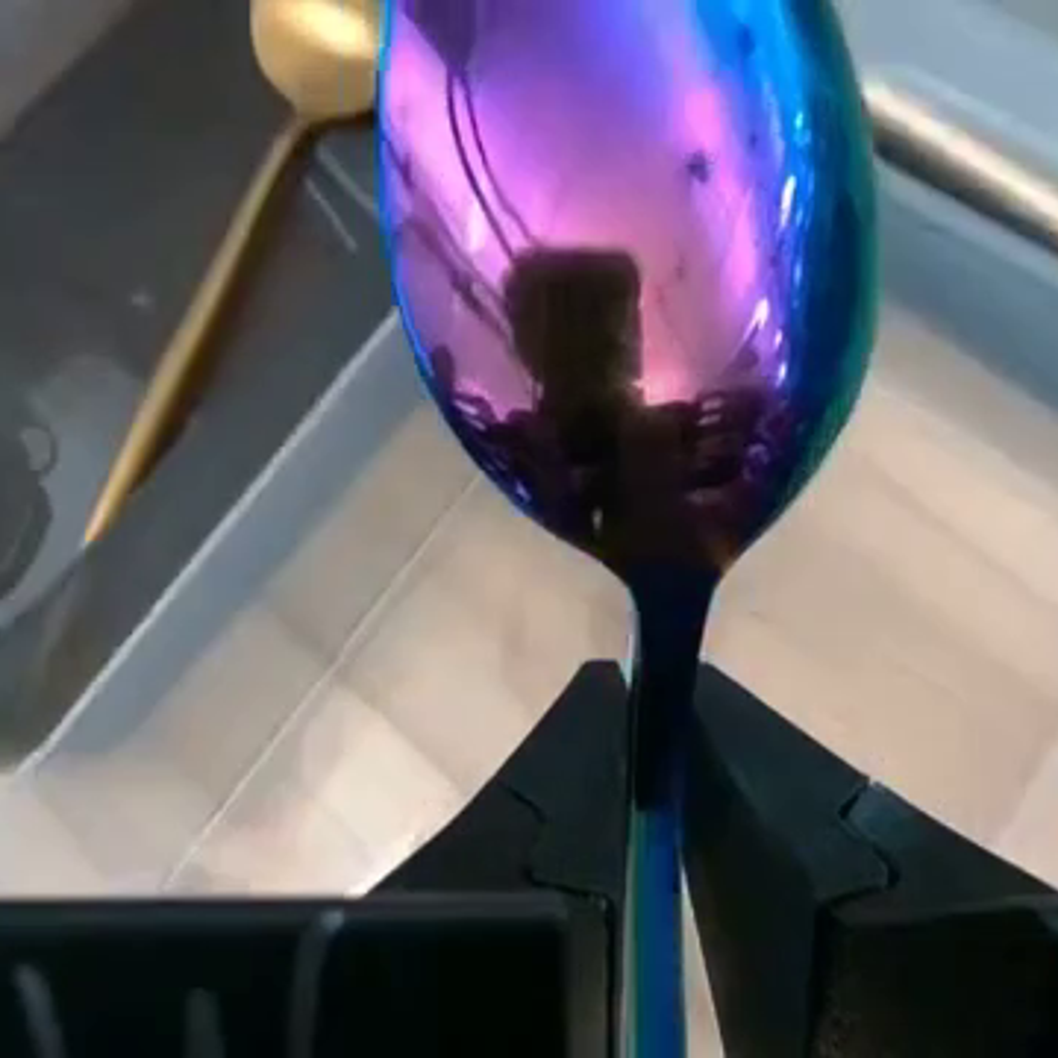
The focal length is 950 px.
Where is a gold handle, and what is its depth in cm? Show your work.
Location: (183, 362)
Endpoints: (114, 519), (292, 118)
Size in the image = √((292 − 114)² + (519 − 118)²) = 439 px
True size ≈ 9.9 cm
Depth = focal length × true size ÷ size in the image = 950 × 9.9 ÷ 439 = 21.4 cm
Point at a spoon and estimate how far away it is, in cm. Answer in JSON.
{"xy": [307, 72], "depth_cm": 20.7}
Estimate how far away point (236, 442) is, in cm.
20.3
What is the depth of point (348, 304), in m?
0.209
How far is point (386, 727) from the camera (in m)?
0.187
